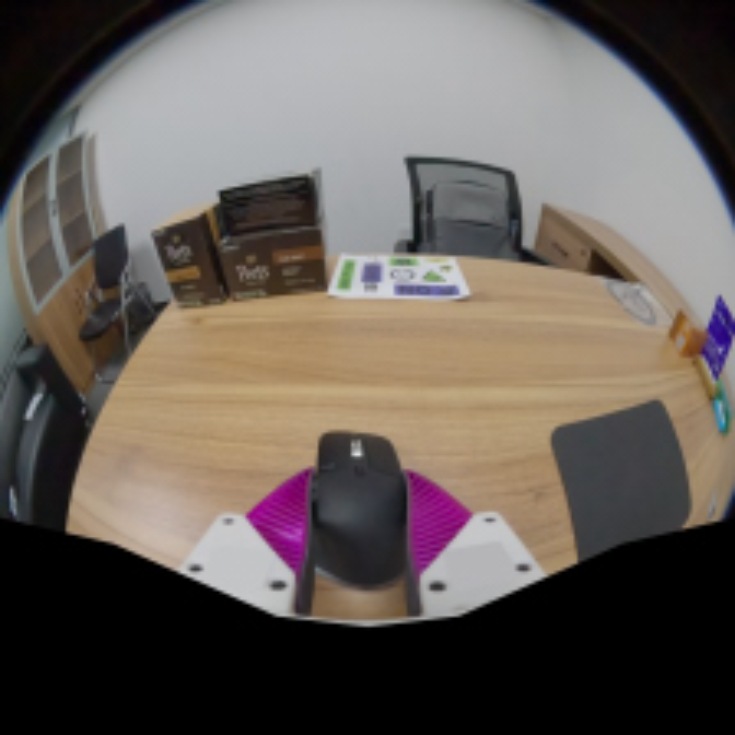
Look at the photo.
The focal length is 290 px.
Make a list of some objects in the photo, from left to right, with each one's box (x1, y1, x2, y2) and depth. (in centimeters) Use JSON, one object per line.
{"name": "brown coffee box", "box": [151, 203, 226, 305], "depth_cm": 31.1}
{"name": "brown coffee box", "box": [220, 223, 328, 299], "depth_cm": 35.1}
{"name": "white sticker sheet", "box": [328, 253, 469, 302], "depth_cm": 42.5}
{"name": "black office chair", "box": [394, 158, 548, 266], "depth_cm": 73.7}
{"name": "wooden cabinet", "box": [535, 203, 623, 279], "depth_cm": 93.7}

